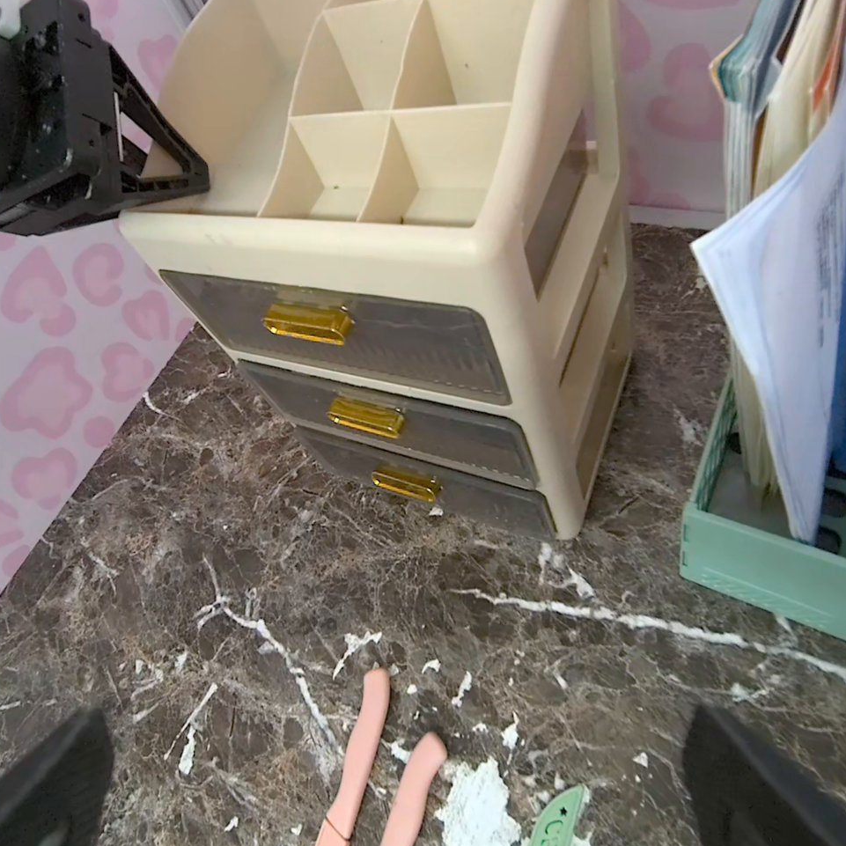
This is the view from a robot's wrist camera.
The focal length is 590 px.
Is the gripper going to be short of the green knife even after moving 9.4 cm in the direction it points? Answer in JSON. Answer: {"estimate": true}
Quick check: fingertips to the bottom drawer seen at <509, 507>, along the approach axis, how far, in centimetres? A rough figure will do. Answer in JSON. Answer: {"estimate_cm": 25}
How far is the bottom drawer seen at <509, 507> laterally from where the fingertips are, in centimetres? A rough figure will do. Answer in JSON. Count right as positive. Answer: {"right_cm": 7}
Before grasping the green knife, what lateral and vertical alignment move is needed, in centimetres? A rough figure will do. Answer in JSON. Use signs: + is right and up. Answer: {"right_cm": 9, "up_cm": -24}
